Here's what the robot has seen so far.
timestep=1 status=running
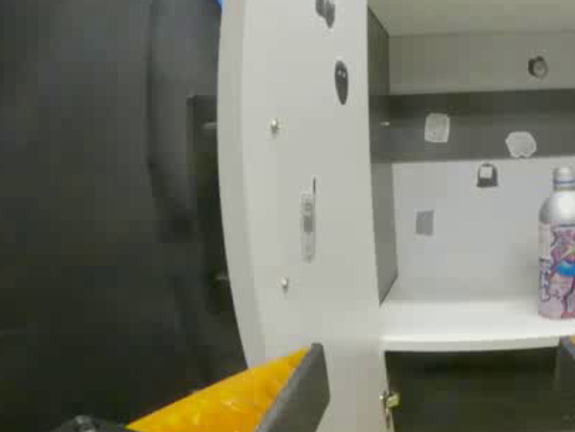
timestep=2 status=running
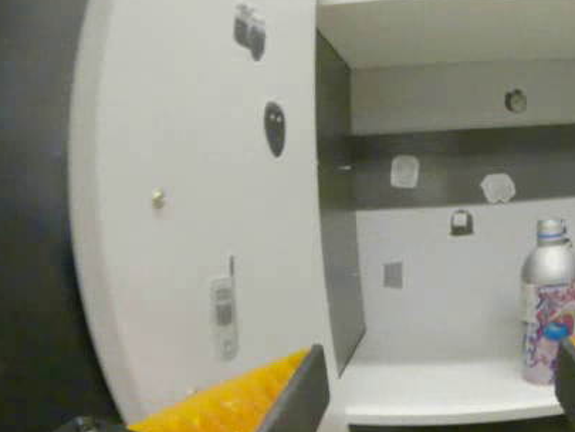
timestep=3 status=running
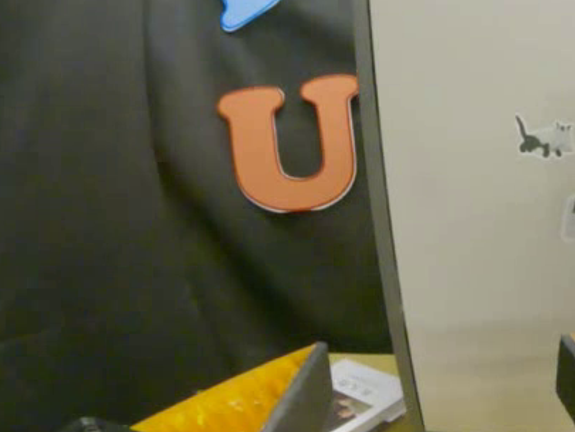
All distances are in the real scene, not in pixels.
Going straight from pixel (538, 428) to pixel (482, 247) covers 257 millimeters.
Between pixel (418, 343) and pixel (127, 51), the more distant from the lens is pixel (127, 51).
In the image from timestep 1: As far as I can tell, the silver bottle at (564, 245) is 416 millimeters from the camera.
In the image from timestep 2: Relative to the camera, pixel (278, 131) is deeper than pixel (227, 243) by 69 millimeters.
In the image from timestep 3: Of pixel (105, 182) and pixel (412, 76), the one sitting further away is pixel (105, 182).
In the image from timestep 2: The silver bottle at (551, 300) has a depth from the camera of 363 millimeters.
